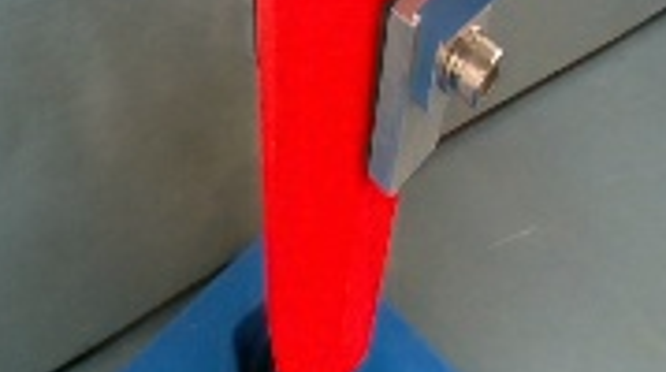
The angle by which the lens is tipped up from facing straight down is 43 degrees.
